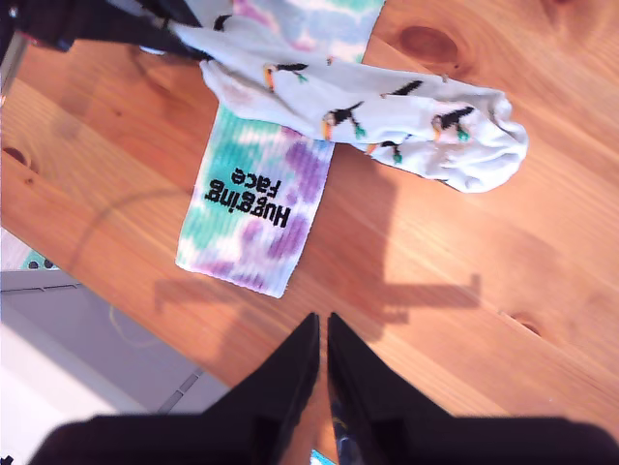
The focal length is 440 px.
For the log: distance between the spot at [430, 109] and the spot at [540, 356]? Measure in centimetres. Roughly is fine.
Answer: ~15 centimetres
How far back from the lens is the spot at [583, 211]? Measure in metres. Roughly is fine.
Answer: Roughly 0.25 metres.
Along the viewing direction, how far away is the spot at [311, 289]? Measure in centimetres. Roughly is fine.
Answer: 26 centimetres or so.
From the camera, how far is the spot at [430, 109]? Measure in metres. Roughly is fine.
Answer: The camera is 0.23 metres from the spot at [430, 109].
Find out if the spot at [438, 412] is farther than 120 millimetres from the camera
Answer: nope
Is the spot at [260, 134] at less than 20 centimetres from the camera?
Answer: nope
